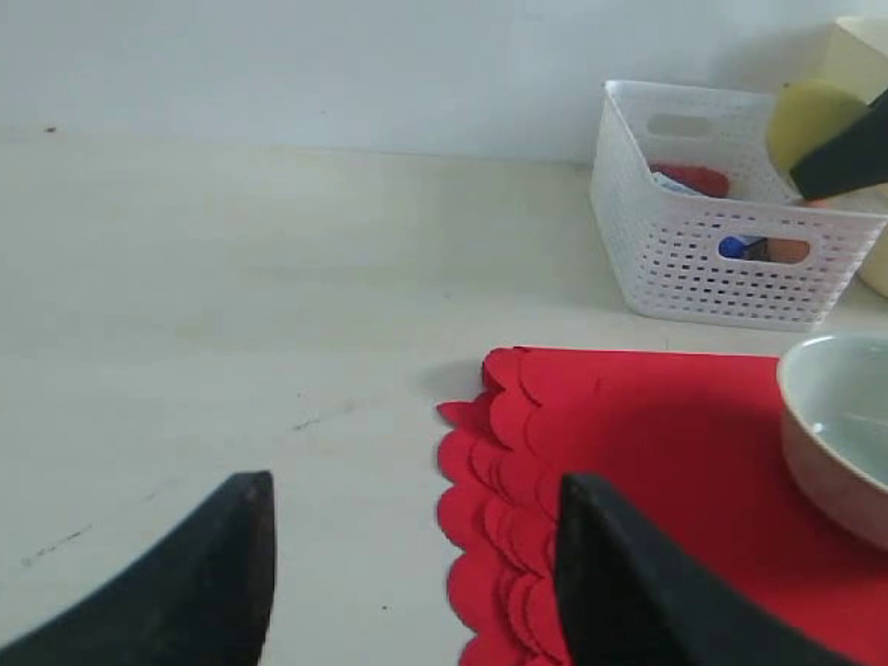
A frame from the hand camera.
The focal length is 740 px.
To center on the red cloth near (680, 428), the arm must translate right.
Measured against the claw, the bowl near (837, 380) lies right.
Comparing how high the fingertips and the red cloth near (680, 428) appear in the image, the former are lower.
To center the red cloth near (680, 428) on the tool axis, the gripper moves 13.7 cm right and 11.4 cm down.
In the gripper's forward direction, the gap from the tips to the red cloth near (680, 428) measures 24.7 cm.
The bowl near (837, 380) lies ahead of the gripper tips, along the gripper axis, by 24.9 cm.
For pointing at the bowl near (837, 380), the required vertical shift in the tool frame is down.
